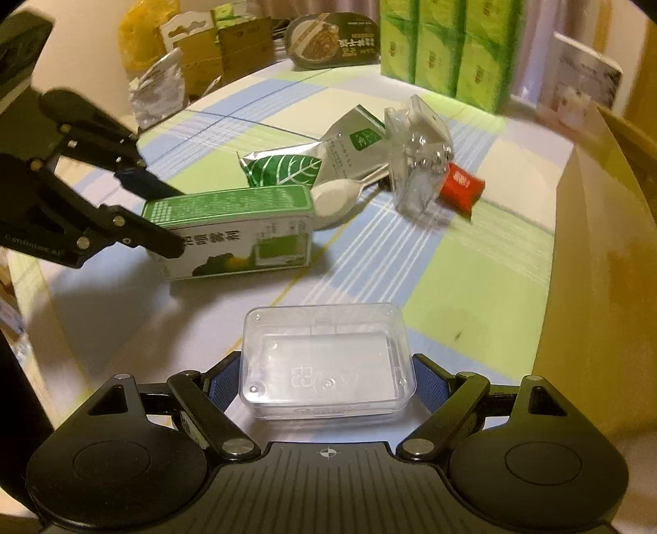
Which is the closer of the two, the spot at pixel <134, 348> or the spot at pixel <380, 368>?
The spot at pixel <380, 368>.
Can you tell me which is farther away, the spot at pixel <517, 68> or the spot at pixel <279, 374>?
The spot at pixel <517, 68>.
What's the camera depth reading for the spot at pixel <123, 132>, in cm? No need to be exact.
15 cm.
